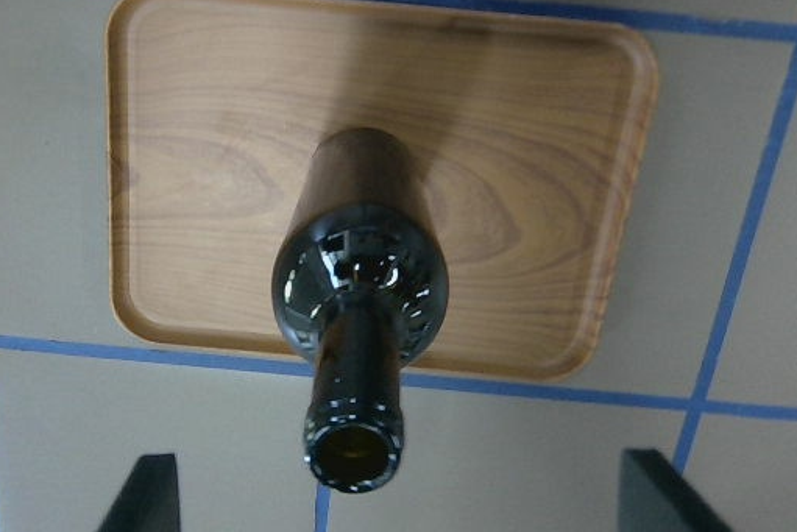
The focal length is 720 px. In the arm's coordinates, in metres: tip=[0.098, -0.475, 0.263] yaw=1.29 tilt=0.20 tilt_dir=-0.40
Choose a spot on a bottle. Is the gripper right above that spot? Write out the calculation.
Bottle: at (359, 278)
Going straight down, the gripper lands at: (379, 277)
Gap right in the image ~ -0.007 m
Gap up in the image ~ 0.000 m
Image right, in the arm's axes = (cos(yaw), sin(yaw)) = (cos(1.29), sin(1.29)) = (0.277, 0.961)
Image up, in the arm's axes = (-sin(yaw), cos(yaw)) = (-0.961, 0.277)
Move = gap right * image right + gap up * image up = -0.007 * (0.277, 0.961) + 0.000 * (-0.961, 0.277) = (-0.002, -0.007) m
New position = tip + move = (0.098, -0.475) + (-0.002, -0.007) = (0.096, -0.482) m
Length of the move = sqrt((-0.002)**2 + (-0.007)**2) = 0.007 m
Lined up (within 0.02 m)? 0.007 < 0.02, so yes
